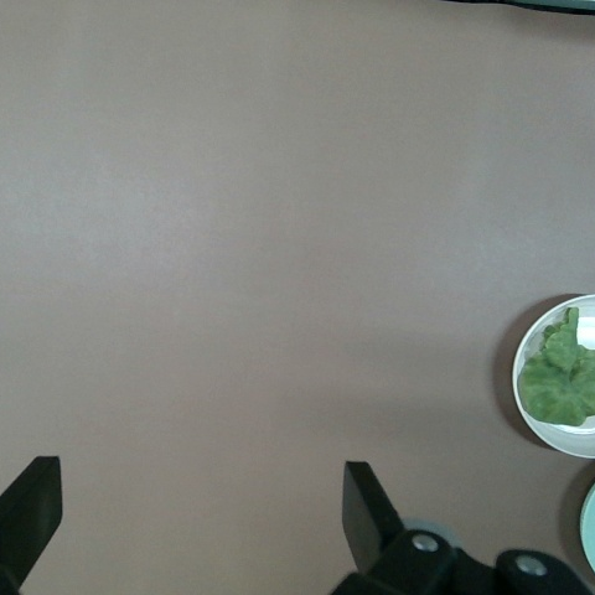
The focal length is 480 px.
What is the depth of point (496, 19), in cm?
57.4
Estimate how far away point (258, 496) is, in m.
0.626
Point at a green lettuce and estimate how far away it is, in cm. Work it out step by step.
Location: (564, 378)
Edge pixels: (542, 346), (589, 415)
Apparent size = √((589 − 542)² + (415 − 346)²) = 83 px
True size ≈ 10.3 cm
Distance = focal length × true size ÷ apparent size = 480 × 10.3 ÷ 83 = 59.6 cm
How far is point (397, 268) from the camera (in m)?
0.598
